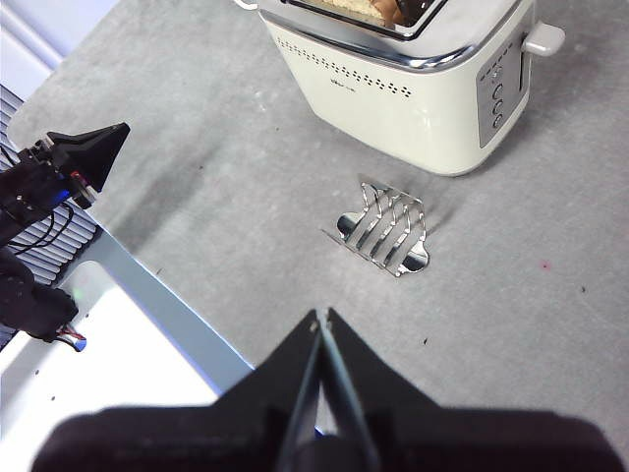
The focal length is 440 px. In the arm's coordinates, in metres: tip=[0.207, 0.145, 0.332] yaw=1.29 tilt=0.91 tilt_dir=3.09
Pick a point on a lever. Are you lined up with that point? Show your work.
Lever: pixel (543, 40)
Spot straight below the gripper: (422, 439)
Error right in the picture ≈ 0.139 m
Error up in the picture ≈ 0.280 m
Picture right, in the arm's axes = (cos(yaw), sin(yaw)) = (cos(1.29), sin(1.29)) = (0.277, 0.961)
Picture up, in the arm's axes = (-sin(yaw), cos(yaw)) = (-0.961, 0.277)
Move = error right · picture right + error up · picture up = 0.139 · (0.277, 0.961) + 0.280 · (-0.961, 0.277) = (-0.231, 0.211) m
Target = tip + move = (0.207, 0.145) + (-0.231, 0.211) = (-0.024, 0.356) m
Distance to move = √((-0.231)² + 0.211²) = 0.313 m
Lined up (within 0.02 m)? 0.313 ≥ 0.02, so no
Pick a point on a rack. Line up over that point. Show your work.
Rack: pixel (385, 231)
Spot straight below the gripper: (422, 439)
Error right in the picture ≈ -0.016 m
Error up in the picture ≈ 0.207 m
Picture right, in the arm's axes = (cos(yaw), sin(yaw)) = (cos(1.29), sin(1.29)) = (0.277, 0.961)
Picture up, in the arm's axes = (-sin(yaw), cos(yaw)) = (-0.961, 0.277)
Move = error right · picture right + error up · picture up = -0.016 · (0.277, 0.961) + 0.207 · (-0.961, 0.277) = (-0.203, 0.042) m
Target = tip + move = (0.207, 0.145) + (-0.203, 0.042) = (0.004, 0.187) m
Distance to move = √((-0.203)² + 0.042²) = 0.207 m
Lined up already (within 0.02 m)? 0.207 ≥ 0.02, so no
